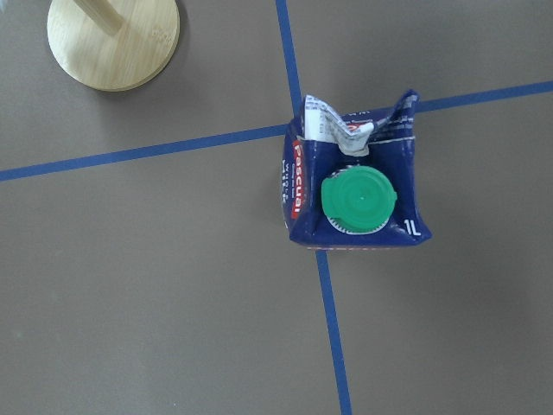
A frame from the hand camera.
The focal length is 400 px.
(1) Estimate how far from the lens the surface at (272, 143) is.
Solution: I'd estimate 38.1 centimeters.
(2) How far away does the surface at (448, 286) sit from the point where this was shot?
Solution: Depth: 37.2 centimeters.
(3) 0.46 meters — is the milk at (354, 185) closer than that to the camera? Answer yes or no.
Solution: Yes.
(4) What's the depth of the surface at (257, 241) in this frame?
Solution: 38.0 centimeters, roughly.
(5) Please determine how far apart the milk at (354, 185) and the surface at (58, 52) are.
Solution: It comes to 34.0 centimeters.
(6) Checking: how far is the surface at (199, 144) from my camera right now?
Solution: Approximately 38.4 centimeters.
